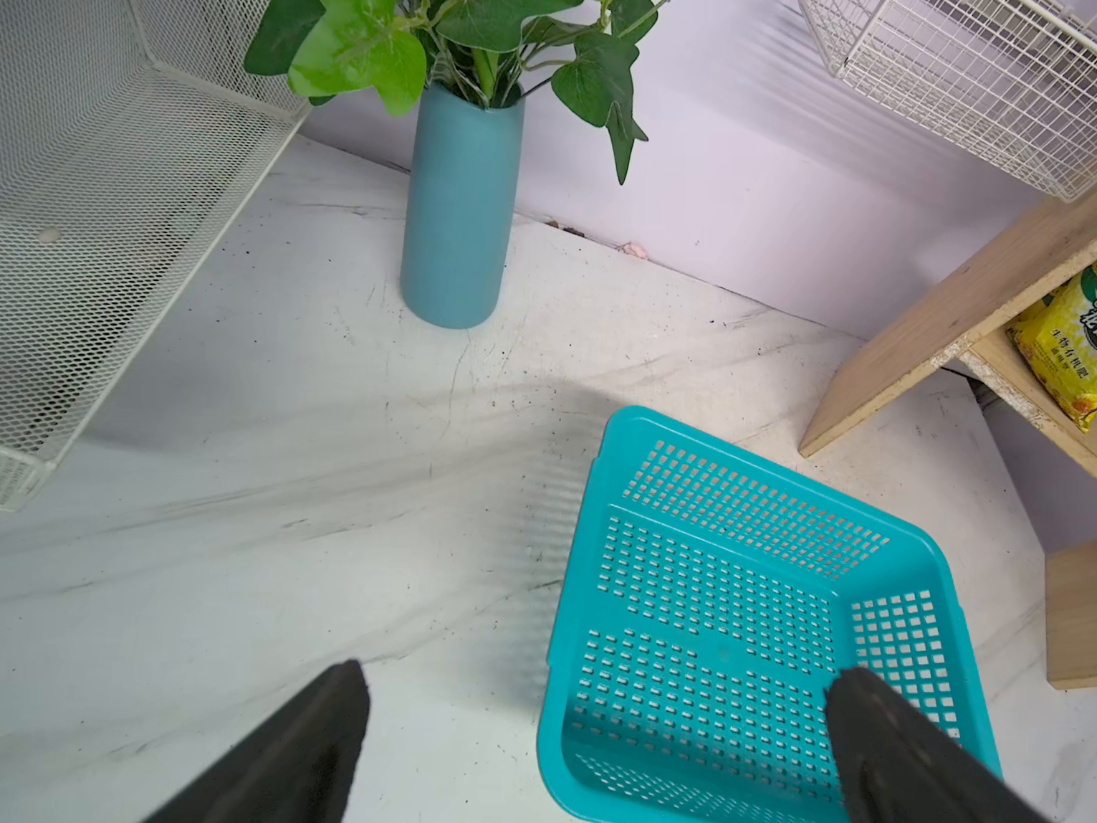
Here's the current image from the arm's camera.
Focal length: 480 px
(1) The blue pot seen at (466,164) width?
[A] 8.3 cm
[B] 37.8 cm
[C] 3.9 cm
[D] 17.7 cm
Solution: [A] 8.3 cm
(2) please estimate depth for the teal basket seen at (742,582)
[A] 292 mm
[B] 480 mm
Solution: [B] 480 mm
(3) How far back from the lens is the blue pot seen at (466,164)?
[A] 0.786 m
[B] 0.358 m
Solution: [B] 0.358 m
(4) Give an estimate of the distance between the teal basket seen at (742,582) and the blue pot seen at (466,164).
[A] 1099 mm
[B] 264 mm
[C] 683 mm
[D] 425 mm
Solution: [D] 425 mm
